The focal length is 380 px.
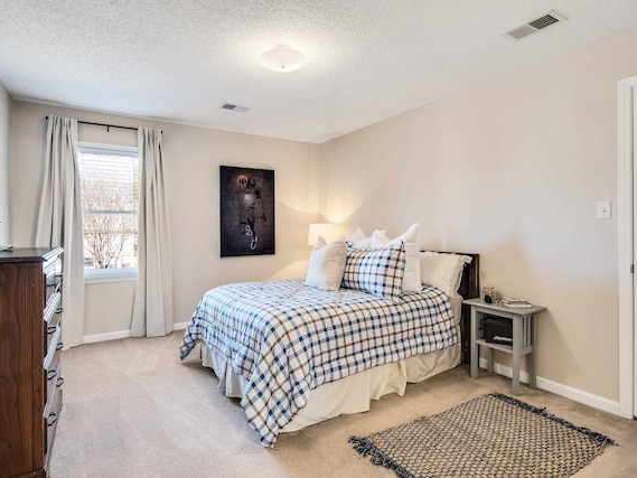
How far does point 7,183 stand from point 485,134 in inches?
171

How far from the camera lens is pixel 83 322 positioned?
404 cm

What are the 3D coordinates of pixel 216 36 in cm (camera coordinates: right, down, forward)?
(-66, -131, 249)

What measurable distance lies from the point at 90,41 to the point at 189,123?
200 cm

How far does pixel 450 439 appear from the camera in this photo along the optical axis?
217 cm

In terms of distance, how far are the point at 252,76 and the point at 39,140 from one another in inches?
92.7

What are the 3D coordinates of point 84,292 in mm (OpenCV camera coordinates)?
(-2460, 565, 4036)

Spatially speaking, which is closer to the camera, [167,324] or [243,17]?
[243,17]

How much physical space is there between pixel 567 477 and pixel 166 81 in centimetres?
378

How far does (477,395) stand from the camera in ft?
9.10

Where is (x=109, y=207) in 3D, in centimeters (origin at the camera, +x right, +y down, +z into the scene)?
(-233, -35, 427)

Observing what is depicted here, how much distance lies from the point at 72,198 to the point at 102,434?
258cm

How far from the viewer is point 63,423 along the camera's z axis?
2.37 meters

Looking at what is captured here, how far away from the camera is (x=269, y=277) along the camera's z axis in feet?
17.3

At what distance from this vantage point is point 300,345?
7.51 feet

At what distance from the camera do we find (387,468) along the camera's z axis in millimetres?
1917

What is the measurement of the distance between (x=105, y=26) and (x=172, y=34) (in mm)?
394

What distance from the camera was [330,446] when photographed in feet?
7.00

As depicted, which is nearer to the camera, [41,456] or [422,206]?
[41,456]

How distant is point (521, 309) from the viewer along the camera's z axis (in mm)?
2817

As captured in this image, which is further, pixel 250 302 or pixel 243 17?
pixel 250 302

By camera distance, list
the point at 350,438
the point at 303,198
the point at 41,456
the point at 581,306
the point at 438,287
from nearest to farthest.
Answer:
the point at 41,456 < the point at 350,438 < the point at 581,306 < the point at 438,287 < the point at 303,198

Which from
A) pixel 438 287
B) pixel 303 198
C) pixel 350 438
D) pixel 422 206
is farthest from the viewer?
pixel 303 198
